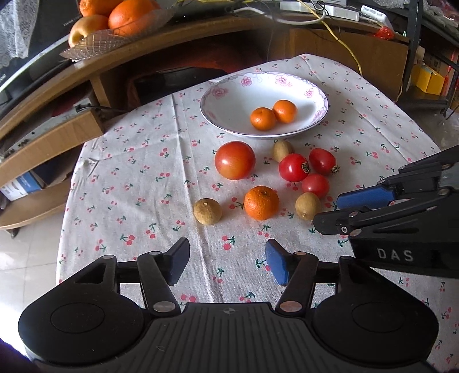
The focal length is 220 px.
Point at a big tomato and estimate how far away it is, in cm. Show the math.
Location: (234, 160)
Edge pixels: (214, 163), (255, 158)
Size in the image = sqrt((255 - 214)^2 + (163 - 158)^2) = 41 px
Physical size: about 4.3 cm
Depth = focal length * physical size / size in the image = 220 * 4.3 / 41 = 23.1 cm
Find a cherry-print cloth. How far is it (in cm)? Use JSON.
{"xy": [143, 178], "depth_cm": 26.1}
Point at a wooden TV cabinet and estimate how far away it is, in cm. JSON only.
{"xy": [171, 51], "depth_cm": 42.0}
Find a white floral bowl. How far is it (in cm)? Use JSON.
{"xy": [226, 95], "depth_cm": 32.7}
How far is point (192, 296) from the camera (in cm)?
17.1
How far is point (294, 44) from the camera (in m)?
0.368
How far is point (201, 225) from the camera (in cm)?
21.3
